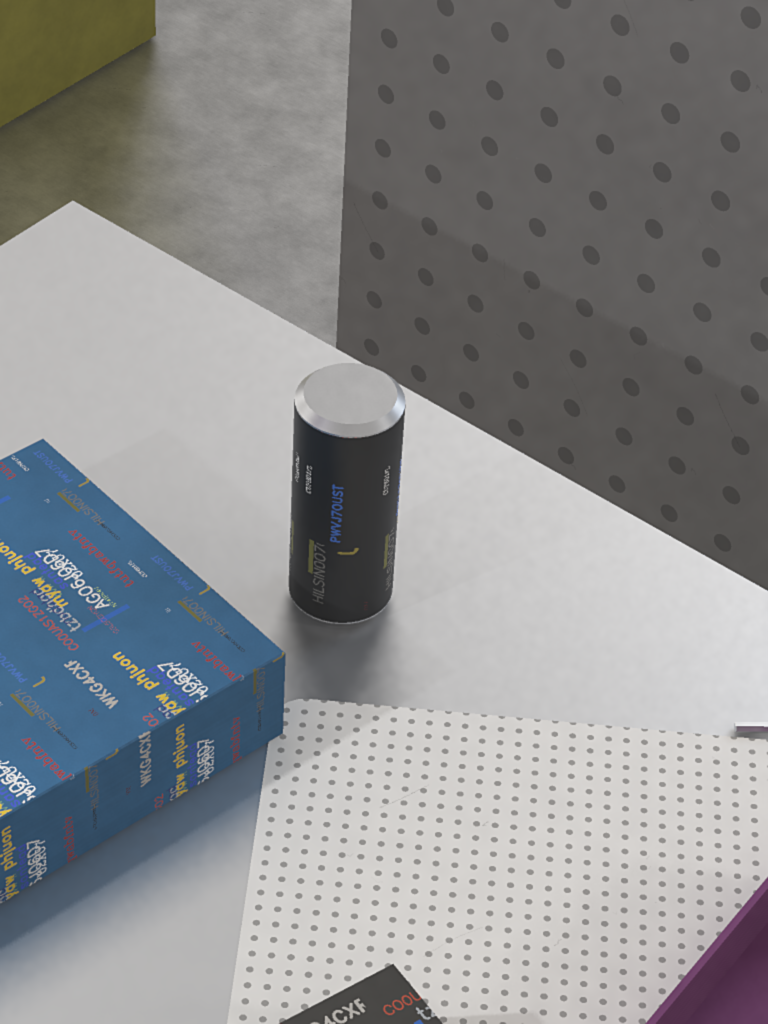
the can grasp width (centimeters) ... 5
